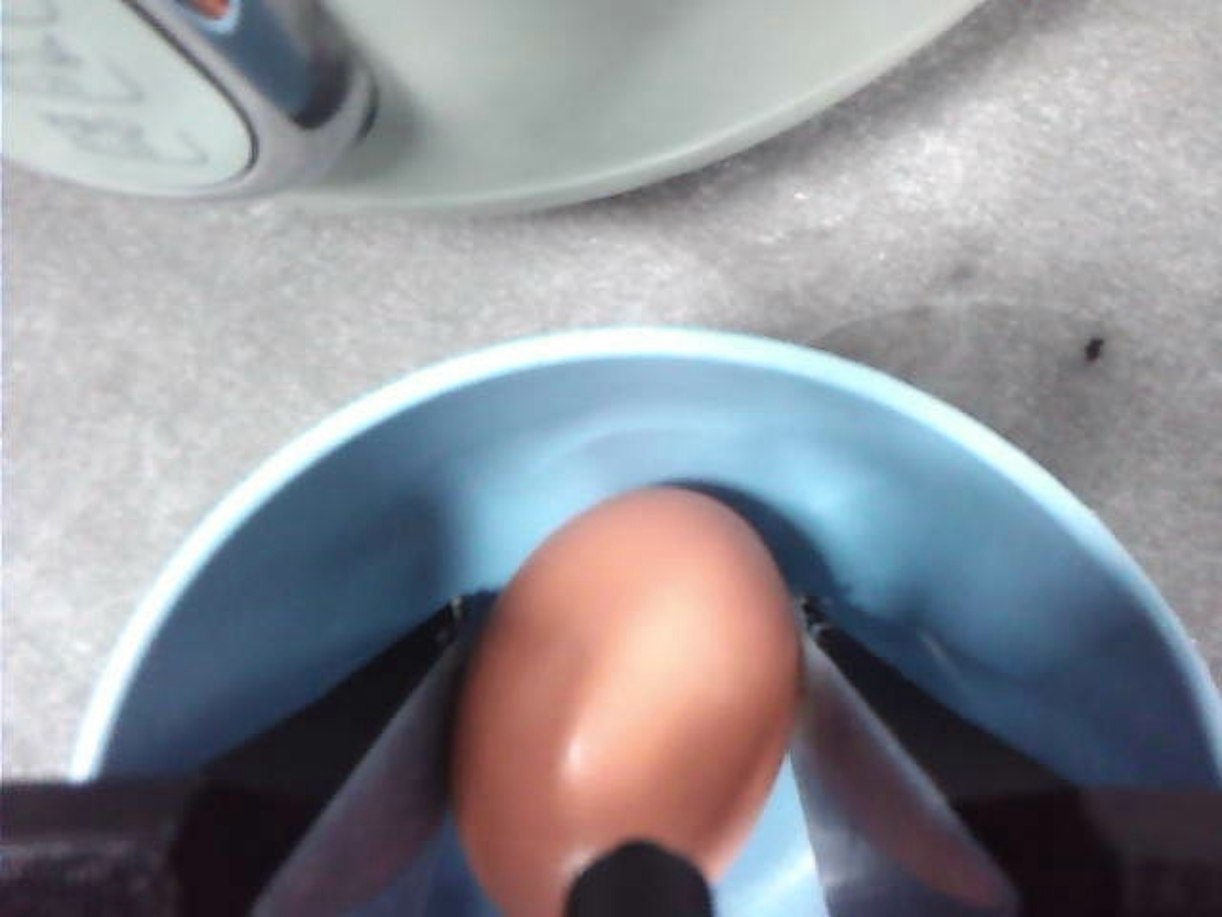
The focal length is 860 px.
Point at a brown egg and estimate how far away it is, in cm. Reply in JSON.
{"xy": [631, 702], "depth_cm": 9.7}
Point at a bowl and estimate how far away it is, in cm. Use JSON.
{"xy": [898, 511], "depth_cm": 11.3}
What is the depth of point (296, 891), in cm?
7.5
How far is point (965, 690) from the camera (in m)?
0.118
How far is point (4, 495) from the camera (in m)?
0.165
